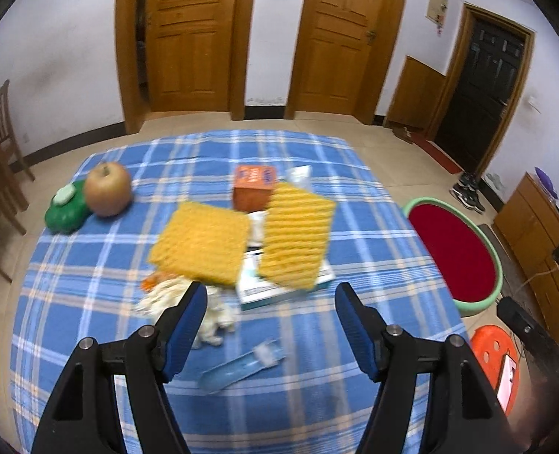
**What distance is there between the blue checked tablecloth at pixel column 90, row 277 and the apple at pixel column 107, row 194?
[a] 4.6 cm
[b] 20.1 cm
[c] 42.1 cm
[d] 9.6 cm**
d

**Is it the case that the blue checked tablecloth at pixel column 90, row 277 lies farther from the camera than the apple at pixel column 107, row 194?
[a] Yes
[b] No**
b

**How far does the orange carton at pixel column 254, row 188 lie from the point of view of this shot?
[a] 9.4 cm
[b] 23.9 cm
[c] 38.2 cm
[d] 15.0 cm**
b

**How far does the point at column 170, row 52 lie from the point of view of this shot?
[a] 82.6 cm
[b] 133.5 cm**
b

